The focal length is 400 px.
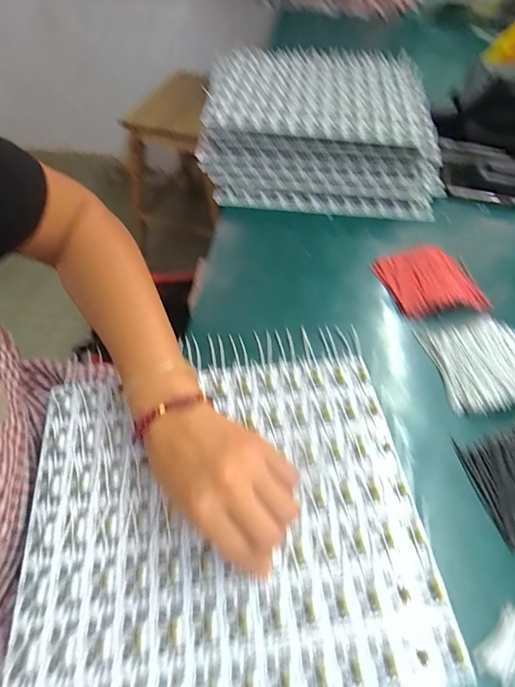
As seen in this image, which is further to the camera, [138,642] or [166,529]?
[166,529]

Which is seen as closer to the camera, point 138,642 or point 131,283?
point 138,642

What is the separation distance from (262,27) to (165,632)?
119.9cm

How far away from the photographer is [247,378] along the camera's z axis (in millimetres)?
376

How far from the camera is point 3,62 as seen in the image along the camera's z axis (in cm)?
152.5

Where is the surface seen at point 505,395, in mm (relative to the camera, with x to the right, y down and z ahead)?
(225, 47, 362)

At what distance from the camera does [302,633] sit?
0.265 meters

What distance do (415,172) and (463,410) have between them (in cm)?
34.6

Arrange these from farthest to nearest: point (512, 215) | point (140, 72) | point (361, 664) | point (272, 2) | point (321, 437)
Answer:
1. point (140, 72)
2. point (272, 2)
3. point (512, 215)
4. point (321, 437)
5. point (361, 664)

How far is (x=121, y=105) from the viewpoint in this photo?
1498 millimetres

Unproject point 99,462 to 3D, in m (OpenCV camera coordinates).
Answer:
(-0.127, 0.096, 0.321)

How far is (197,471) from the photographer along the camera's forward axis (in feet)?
0.822

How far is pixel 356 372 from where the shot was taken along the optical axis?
387 mm

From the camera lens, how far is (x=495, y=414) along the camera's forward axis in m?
0.357

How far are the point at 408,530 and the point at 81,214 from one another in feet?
1.254

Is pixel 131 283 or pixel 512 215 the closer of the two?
pixel 131 283

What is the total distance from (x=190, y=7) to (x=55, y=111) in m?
0.789

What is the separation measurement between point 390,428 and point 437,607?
0.133m

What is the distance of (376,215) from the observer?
1.777 feet

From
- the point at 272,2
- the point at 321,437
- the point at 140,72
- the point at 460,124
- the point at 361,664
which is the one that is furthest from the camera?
the point at 140,72

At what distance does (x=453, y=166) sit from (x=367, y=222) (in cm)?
20.0

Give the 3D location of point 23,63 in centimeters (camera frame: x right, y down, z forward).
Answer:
(-89.2, -106.7, 152.2)

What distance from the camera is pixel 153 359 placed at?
12.63 inches
